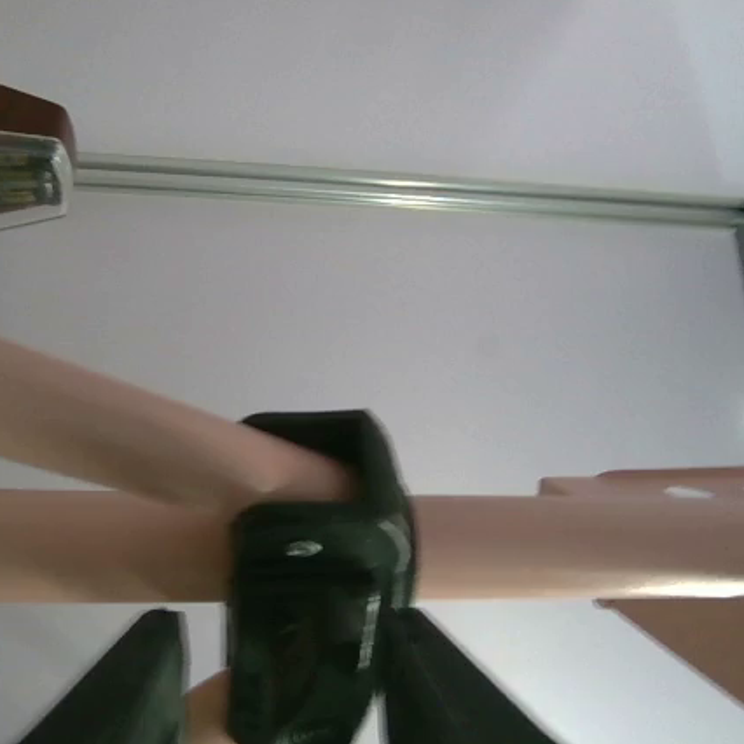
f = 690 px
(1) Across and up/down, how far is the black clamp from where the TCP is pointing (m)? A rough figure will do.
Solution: Right by 0.01 m, then up by 0.01 m
